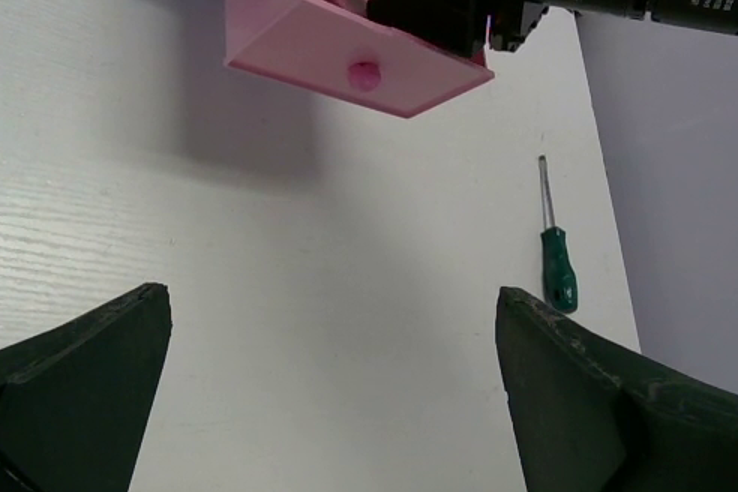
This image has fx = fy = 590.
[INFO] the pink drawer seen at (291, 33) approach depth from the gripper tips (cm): 19
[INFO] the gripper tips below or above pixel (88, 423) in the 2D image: above
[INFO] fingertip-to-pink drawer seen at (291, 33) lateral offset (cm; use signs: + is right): -3
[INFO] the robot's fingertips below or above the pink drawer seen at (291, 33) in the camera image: below
